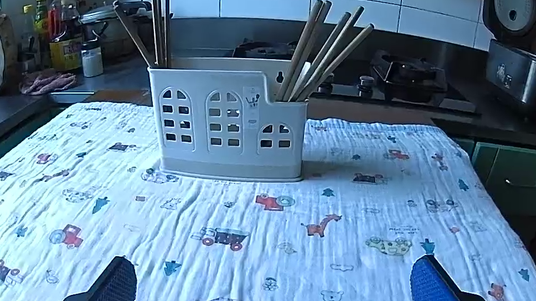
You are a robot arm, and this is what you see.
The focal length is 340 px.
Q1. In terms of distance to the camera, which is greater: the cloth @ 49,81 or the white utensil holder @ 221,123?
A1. cloth

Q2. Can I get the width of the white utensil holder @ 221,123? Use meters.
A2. 0.185

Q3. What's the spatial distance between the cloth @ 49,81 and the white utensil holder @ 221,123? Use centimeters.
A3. 71.4

